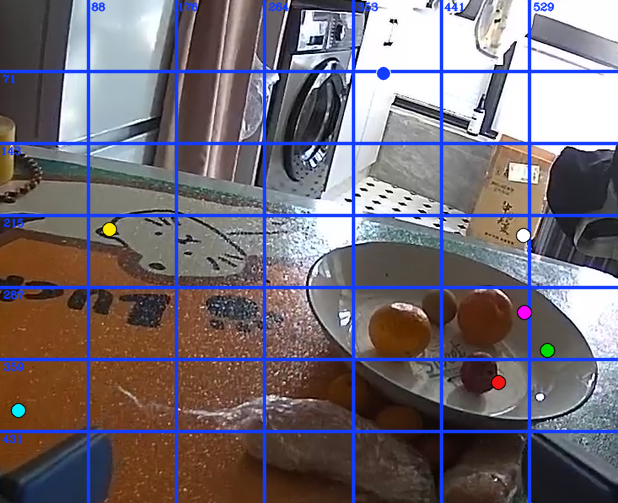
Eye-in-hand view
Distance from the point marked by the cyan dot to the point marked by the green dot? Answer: It comes to 348 mm.
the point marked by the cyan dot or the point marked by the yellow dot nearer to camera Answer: The point marked by the cyan dot is nearer.
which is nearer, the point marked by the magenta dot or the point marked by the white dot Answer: I'd say the point marked by the magenta dot.
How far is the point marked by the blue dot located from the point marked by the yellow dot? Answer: Roughly 2287 mm.
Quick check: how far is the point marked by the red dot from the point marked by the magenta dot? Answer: It comes to 77 mm.
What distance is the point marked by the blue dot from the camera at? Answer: The depth is 2602 mm.
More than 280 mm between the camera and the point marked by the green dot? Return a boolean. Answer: True
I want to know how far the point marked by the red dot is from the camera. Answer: Maybe 404 mm.
